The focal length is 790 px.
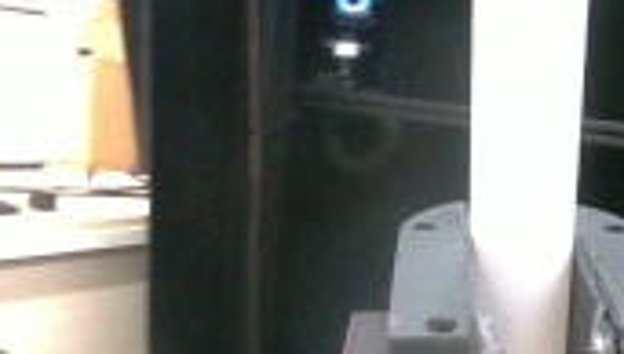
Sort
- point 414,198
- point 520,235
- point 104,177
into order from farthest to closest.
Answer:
1. point 104,177
2. point 414,198
3. point 520,235

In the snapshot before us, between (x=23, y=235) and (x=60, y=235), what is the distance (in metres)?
0.08

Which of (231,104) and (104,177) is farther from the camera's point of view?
(104,177)

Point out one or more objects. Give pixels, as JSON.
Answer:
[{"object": "strip", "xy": [530, 147]}]

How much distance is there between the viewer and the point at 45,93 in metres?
2.01

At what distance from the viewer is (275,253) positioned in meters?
1.70

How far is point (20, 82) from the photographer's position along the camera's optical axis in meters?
1.97

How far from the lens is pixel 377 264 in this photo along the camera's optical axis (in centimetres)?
160.7

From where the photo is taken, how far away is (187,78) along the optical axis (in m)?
1.55

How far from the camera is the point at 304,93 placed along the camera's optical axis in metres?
1.69

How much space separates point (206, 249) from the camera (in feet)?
5.34

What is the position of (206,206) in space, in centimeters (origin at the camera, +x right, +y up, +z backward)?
(-20.0, -6.0, -161.3)

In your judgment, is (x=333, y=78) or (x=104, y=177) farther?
(x=104, y=177)

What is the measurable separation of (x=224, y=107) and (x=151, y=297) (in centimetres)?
39.1

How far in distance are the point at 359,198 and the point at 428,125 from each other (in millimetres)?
224

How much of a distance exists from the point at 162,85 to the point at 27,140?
0.62m

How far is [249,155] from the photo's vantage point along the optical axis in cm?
165.3

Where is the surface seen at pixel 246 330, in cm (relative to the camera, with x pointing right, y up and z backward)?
(-13.2, -32.4, -169.5)
